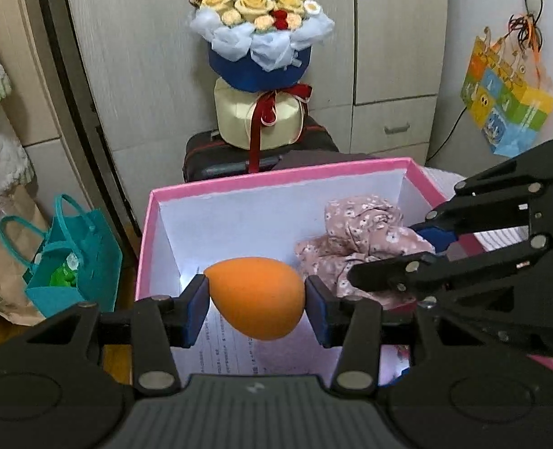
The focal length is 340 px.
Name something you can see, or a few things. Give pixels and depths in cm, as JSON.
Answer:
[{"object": "flower bouquet", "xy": [261, 42], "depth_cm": 47.9}, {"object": "suitcase", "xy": [204, 155], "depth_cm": 72.5}]

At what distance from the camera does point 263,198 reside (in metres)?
0.25

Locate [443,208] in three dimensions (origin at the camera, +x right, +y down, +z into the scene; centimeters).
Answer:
(8.8, -0.7, 16.2)

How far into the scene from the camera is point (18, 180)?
774mm

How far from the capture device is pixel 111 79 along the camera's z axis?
67.6 centimetres

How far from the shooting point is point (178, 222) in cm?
24.7

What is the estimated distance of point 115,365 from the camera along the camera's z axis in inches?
34.10

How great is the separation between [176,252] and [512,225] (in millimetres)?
240

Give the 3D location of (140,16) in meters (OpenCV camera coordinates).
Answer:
(-0.296, -0.460, 0.600)

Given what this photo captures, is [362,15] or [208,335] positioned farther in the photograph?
[362,15]

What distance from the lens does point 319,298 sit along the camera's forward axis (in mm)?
120

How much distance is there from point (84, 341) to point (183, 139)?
2.741ft

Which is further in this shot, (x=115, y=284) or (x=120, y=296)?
(x=120, y=296)

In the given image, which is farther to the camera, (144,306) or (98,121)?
(98,121)

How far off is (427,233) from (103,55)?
2.523ft

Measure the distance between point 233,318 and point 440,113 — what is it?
3.822 feet

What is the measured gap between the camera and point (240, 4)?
0.47m

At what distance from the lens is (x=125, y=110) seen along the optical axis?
0.74 metres
